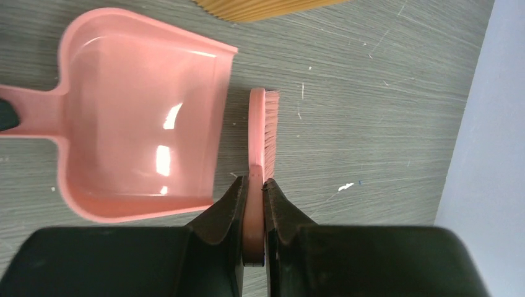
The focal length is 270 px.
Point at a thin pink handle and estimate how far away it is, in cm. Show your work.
Location: (37, 104)
Edge pixels: (30, 137), (32, 89)
Size in pixels = sqrt((32 - 30)**2 + (137 - 89)**2) = 48 px
True size ~ 2.8 cm
Distance from the camera = focal length * true size / size in pixels = 270 * 2.8 / 48 = 15.8 cm
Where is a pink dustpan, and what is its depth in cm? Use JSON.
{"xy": [128, 116], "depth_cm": 20.1}
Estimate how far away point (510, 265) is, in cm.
45.4
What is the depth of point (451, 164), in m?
0.501
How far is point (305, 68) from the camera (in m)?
0.279
